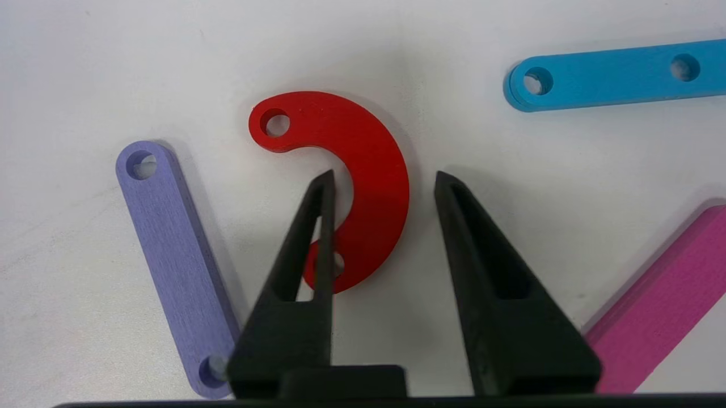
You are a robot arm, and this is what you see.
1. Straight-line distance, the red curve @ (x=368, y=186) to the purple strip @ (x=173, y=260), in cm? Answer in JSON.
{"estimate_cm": 6.8}
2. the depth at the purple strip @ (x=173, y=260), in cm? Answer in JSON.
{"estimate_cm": 11.8}
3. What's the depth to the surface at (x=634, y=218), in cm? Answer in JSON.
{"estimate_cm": 12.7}
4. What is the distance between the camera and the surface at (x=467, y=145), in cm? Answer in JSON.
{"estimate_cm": 12.9}
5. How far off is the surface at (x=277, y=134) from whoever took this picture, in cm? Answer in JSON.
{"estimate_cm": 13.0}
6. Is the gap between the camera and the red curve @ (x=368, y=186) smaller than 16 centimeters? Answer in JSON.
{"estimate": true}
